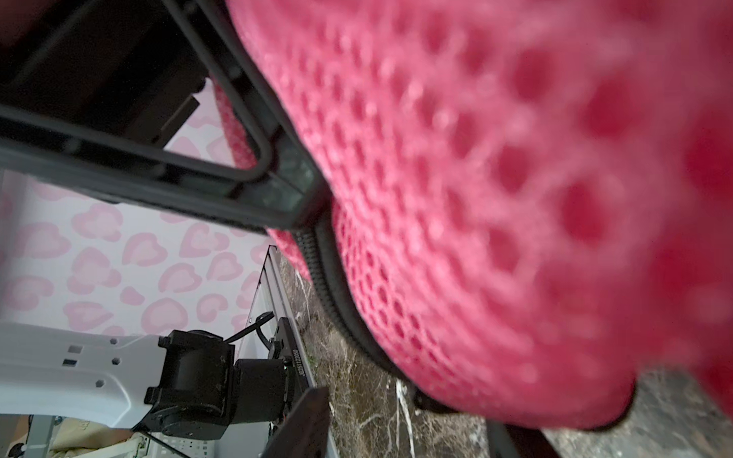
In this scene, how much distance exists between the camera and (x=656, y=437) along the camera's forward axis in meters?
0.11

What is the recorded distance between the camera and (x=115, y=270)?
0.63 metres

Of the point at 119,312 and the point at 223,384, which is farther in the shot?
the point at 119,312

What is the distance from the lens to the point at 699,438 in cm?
10.4

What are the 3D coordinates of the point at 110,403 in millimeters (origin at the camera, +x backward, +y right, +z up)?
(-311, -209, -133)

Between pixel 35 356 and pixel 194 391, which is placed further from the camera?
pixel 194 391

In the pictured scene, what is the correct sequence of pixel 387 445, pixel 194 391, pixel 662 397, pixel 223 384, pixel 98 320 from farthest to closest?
pixel 98 320 → pixel 223 384 → pixel 194 391 → pixel 387 445 → pixel 662 397

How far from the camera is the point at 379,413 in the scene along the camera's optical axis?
0.27m

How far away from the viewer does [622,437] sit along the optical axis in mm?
124

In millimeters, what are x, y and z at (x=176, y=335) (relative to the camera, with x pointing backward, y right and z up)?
(-371, -189, -99)

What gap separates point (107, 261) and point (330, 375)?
485 millimetres

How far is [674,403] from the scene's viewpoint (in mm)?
111

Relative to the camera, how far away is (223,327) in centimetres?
73.3

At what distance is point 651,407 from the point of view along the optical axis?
11.7 cm

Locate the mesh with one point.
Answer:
(550, 172)

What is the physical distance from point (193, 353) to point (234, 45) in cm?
37.6

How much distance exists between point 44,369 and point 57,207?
0.38m
